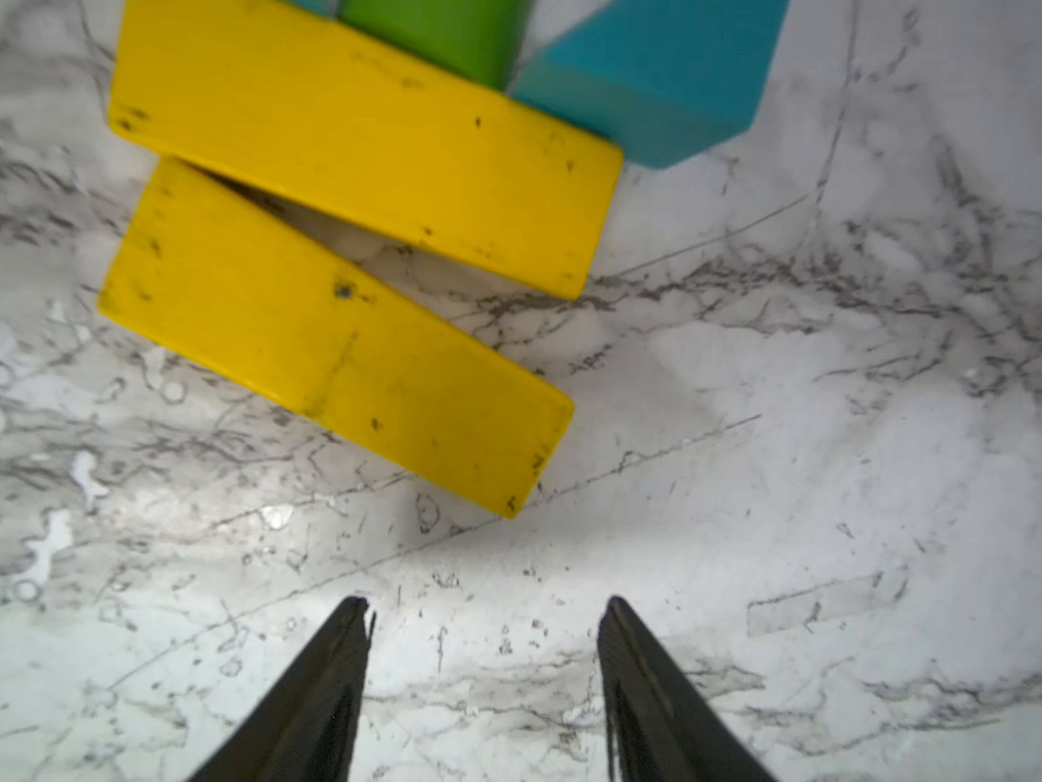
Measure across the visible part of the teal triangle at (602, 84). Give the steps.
True span ~ 4.4 cm
Endpoints: (512, 84), (764, 84)
Span in the image = 764 - 512 = 252 px
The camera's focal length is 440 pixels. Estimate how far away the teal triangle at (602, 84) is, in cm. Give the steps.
Depth = focal length * true span / span in the image = 440 * 4.4 / 252 = 7.7 cm
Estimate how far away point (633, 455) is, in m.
0.12
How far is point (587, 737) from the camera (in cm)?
13.4
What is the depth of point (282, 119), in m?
0.08
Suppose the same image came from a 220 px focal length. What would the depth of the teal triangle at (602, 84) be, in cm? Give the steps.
Depth = focal length * true span / span in the image = 220 * 4.4 / 252 = 3.8 cm
